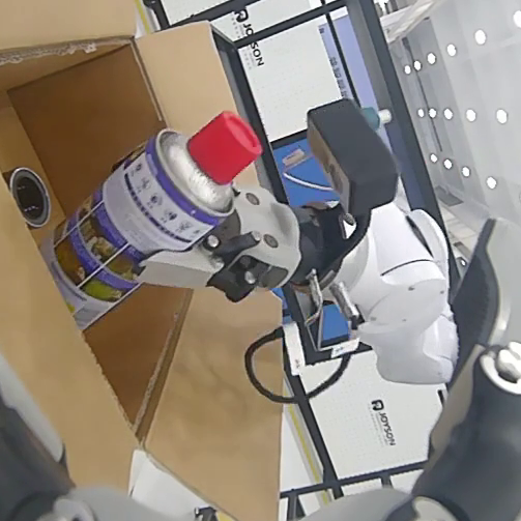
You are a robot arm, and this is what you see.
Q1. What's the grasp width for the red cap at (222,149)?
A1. Maybe 3.6 centimeters.

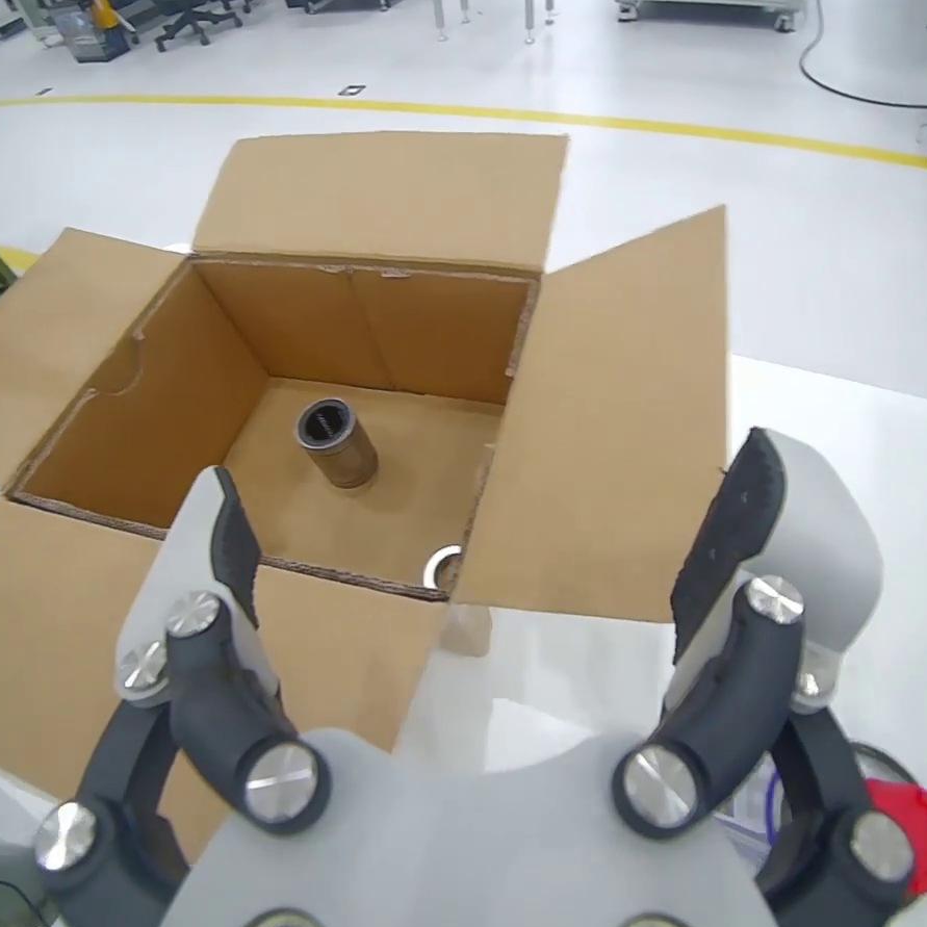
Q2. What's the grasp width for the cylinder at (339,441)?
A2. Maybe 4.7 centimeters.

